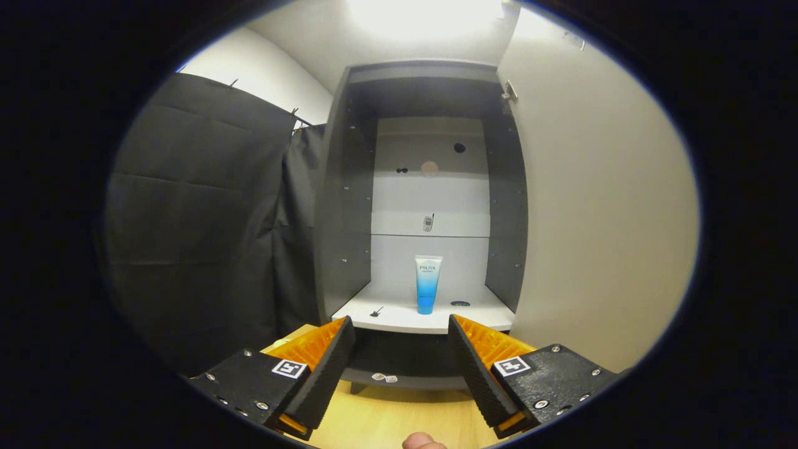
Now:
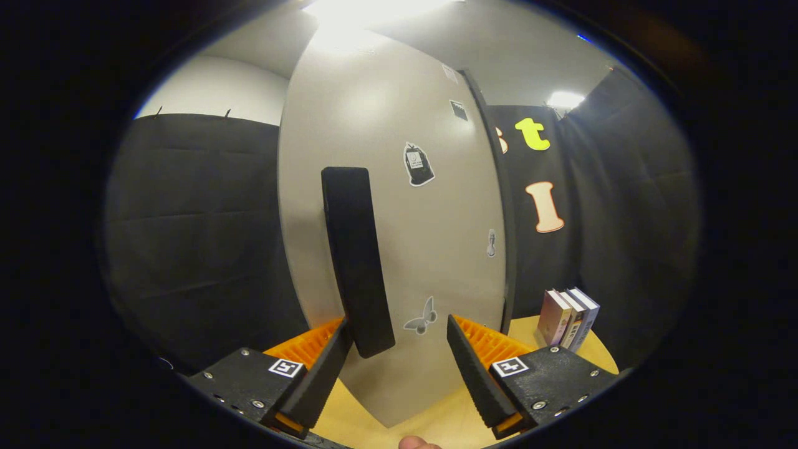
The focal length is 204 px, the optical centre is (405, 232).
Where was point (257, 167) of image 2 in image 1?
[243, 142]
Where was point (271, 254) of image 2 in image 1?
[236, 243]
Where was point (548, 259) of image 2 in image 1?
hidden
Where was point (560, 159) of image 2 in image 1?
hidden
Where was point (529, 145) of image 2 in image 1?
hidden
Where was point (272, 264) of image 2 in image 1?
[235, 254]
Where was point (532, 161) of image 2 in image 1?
hidden
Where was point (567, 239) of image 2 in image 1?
hidden
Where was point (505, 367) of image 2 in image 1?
on the gripper
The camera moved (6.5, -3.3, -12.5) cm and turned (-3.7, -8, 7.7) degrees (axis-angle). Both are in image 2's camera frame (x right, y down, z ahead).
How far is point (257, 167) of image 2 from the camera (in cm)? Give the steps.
Match in image 1: (243, 142)
Lens distortion: too large to triangulate
Estimated depth ≈ 89.0 cm
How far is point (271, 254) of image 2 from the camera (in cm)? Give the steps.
Match in image 1: (236, 243)
Lens distortion: too large to triangulate
Estimated depth ≈ 90.2 cm
